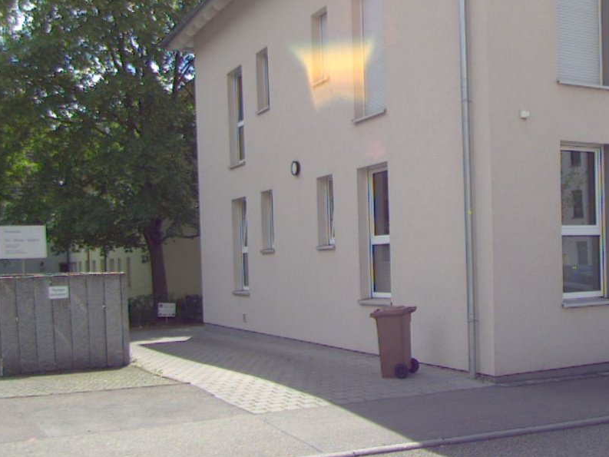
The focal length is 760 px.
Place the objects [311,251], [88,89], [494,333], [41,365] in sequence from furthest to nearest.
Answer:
[88,89] → [311,251] → [41,365] → [494,333]

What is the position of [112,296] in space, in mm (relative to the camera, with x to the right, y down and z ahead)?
(-3181, 1107, 13029)

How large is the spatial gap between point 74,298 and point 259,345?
327cm

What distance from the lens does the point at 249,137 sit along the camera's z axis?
55.9 feet

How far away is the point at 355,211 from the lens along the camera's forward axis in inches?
504

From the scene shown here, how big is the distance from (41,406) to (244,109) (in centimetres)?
1029

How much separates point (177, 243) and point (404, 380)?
23.0m

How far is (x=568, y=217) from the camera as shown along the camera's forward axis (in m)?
10.4

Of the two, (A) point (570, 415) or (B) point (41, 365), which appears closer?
(A) point (570, 415)

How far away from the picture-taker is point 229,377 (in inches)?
388

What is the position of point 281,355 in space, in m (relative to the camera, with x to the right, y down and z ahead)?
(-0.35, 1.93, 11.87)

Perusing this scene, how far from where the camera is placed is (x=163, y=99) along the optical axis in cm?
2367

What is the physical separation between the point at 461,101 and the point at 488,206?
140 centimetres

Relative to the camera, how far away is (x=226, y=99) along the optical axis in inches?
736

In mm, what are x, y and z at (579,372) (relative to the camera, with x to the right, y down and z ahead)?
(3658, 1834, 9655)

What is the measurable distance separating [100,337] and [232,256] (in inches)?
234

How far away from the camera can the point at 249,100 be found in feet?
55.9

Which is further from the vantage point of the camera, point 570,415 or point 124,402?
point 124,402

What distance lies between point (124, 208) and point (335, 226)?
12.1 metres

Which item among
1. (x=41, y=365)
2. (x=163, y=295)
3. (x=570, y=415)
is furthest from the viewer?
(x=163, y=295)

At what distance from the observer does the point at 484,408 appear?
7.63 metres

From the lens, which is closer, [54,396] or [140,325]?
[54,396]

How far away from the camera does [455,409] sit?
303 inches
